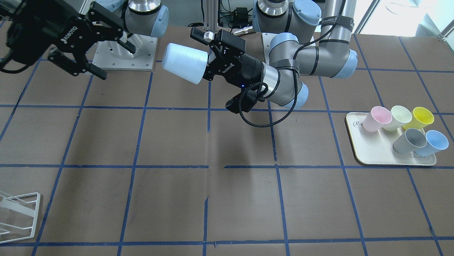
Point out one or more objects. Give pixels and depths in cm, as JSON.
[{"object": "pink plastic cup", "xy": [378, 117], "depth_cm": 93.5}, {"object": "cream white plastic cup", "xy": [400, 116], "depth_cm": 93.1}, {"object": "cream plastic tray", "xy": [376, 147], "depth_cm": 91.4}, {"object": "yellow plastic cup", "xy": [421, 117], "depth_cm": 93.2}, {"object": "grey plastic cup", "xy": [409, 142], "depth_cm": 85.8}, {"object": "silver aluminium frame post", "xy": [211, 12], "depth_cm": 110.9}]
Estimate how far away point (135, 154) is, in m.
0.863
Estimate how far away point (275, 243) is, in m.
0.740
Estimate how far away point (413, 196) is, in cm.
83.1
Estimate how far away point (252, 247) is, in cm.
73.3
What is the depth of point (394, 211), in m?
0.802
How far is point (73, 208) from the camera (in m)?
0.765
